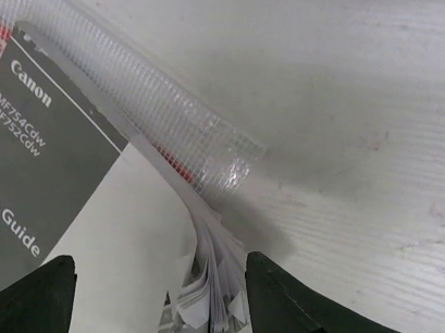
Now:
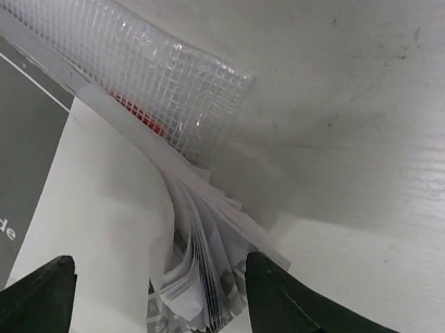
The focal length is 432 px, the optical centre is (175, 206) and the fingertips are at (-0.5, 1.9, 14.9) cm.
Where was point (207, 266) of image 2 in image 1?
[215, 285]
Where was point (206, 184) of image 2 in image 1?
[219, 224]
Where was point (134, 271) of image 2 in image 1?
[154, 287]
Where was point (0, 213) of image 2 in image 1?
[30, 231]
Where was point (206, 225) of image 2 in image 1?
[217, 255]
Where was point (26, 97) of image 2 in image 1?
[85, 137]
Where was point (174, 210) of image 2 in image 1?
[197, 238]
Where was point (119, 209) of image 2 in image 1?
[147, 236]
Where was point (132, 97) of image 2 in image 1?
[171, 149]
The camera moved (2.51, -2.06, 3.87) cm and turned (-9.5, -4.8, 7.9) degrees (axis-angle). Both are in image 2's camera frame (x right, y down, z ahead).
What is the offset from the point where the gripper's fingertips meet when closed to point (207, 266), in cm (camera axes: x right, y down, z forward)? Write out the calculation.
Same point in image 1: (215, 285)
Lens distortion: small
Without the rotation = (215, 285) rotated by (9.5, 4.8, -7.9) degrees = (257, 205)
Parallax in y = 205 − 266 = -61 px
Pixels from centre = 205 − 206 = -1 px
Depth = (focal length × move down − pixels from centre × move ahead) / parallax = (432 × (-2.06) − (-1) × 3.87) / (-61) = (-889.92 − (-3.87)) / (-61) = -886.05 / (-61) = 14.5 cm
Right of the camera = (x − centre x) × depth / focal length = (207 − 175) × 14.5 / 432 = 1.1 cm
Down from the camera = (y − centre y) × depth / focal length = (266 − 206) × 14.5 / 432 = 2.0 cm
From the fingertips = (right, down, depth) − fingertips = (1.1, 2.0, 14.5) − (-0.5, 1.9, 14.9) = (1.6, 0.1, -0.4) cm
Would closing now pinch that exact spot? yes
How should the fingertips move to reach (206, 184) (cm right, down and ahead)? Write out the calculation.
Same point in image 1: (219, 224)
Lens distortion: small
Without the rotation = (219, 224) rotated by (9.5, 4.8, -7.9) degrees = (254, 143)
Parallax in x = 254 − 206 = 48 px
Pixels from centre = 254 − 175 = 79 px
Depth = (focal length × move right − pixels from centre × move ahead) / parallax = (432 × 2.51 − 79 × 3.87) / 48 = (1084.32 − 305.73) / 48 = 778.59 / 48 = 16.2 cm
Right of the camera = (x − centre x) × depth / focal length = (206 − 175) × 16.2 / 432 = 1.2 cm
Down from the camera = (y − centre y) × depth / focal length = (184 − 206) × 16.2 / 432 = -0.8 cm
From the fingertips = (right, down, depth) − fingertips = (1.2, -0.8, 16.2) − (-0.5, 1.9, 14.9) = (1.7, -2.7, 1.3) cm
Would closing now pinch that exact spot? no
